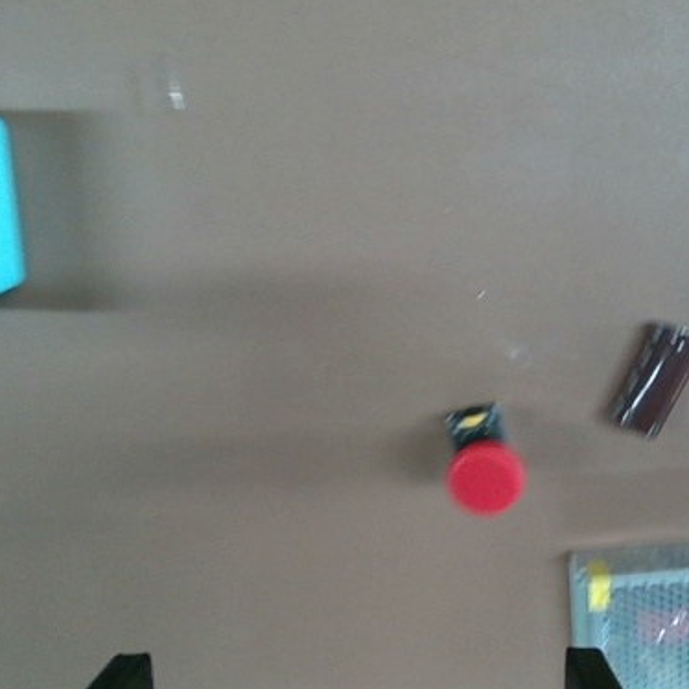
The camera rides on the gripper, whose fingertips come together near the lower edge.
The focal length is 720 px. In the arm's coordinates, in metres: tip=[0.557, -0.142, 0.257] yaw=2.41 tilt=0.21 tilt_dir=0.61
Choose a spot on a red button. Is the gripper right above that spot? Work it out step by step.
Red button: pixel (485, 478)
Where the gripper would land: (411, 370)
Offset right in the picture ≈ 0.040 m
Offset up in the picture ≈ -0.038 m
Picture right, in the arm's axes = (cos(yaw), sin(yaw)) = (cos(2.41), sin(2.41)) = (-0.744, 0.668)
Picture up, in the arm's axes = (-sin(yaw), cos(yaw)) = (-0.668, -0.744)
Move = offset right × picture right + offset up × picture up = 0.040 × (-0.744, 0.668) + (-0.038) × (-0.668, -0.744) = (-0.004, 0.055) m
New position = tip + move = (0.557, -0.142) + (-0.004, 0.055) = (0.553, -0.087) m
Length of the move = √((-0.004)² + 0.055²) = 0.055 m
Lined up (within 0.02 m)? 0.055 ≥ 0.02, so no
